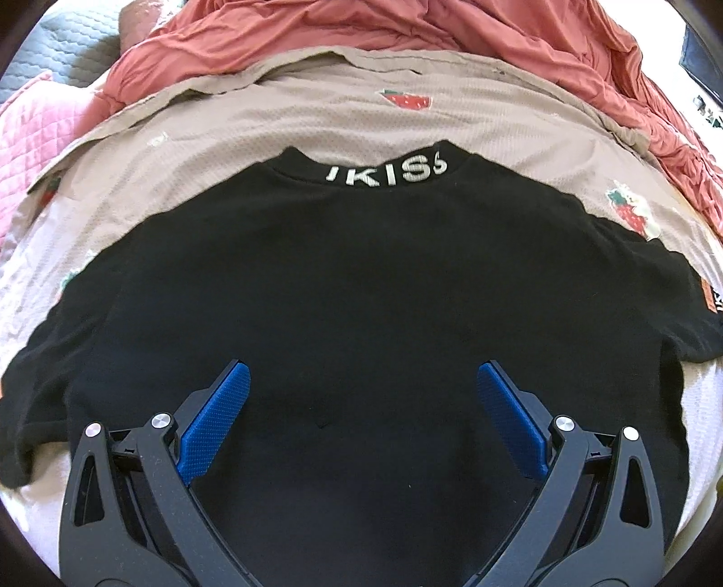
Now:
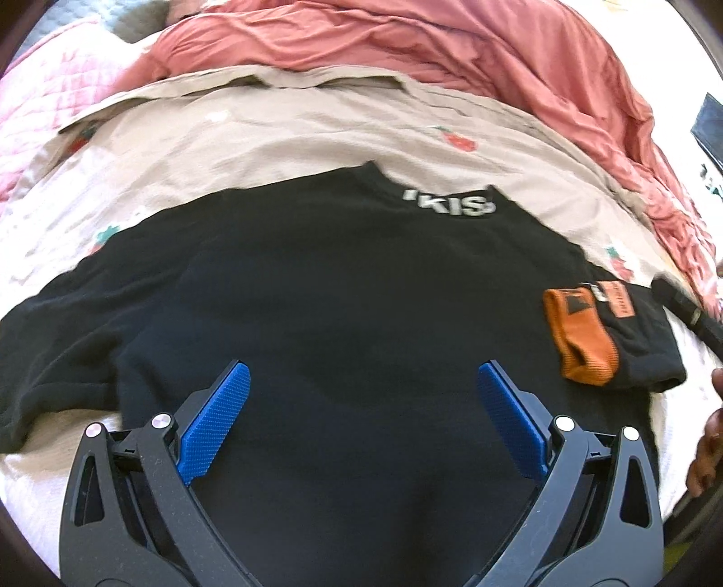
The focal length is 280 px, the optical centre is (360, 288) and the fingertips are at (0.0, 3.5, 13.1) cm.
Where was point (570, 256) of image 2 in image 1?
[562, 208]
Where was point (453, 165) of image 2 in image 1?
[400, 129]
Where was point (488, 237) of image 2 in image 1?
[438, 204]
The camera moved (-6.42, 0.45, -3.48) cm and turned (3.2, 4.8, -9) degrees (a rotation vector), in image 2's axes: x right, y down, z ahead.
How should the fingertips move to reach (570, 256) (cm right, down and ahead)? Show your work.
Match in image 1: (562, 208)
Lens distortion: too large to triangulate
Estimated depth ≈ 21.8 cm
Right of the camera ≈ 20.7 cm
Down from the camera ≈ -3.2 cm
Offset = (right, down, depth) − fingertips = (20.7, -3.2, 21.8) − (0.0, 3.5, 13.1) = (20.7, -6.7, 8.7) cm
Is that point where the fingertips would close? no
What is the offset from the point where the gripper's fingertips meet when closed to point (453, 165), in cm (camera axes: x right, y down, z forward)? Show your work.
Match in image 1: (400, 129)
Lens distortion: too large to triangulate
Estimated depth ≈ 27.6 cm
Right of the camera ≈ 10.3 cm
Down from the camera ≈ -13.6 cm
Offset = (right, down, depth) − fingertips = (10.3, -13.6, 27.6) − (0.0, 3.5, 13.1) = (10.3, -17.1, 14.5) cm
Is that point where the fingertips would close? no
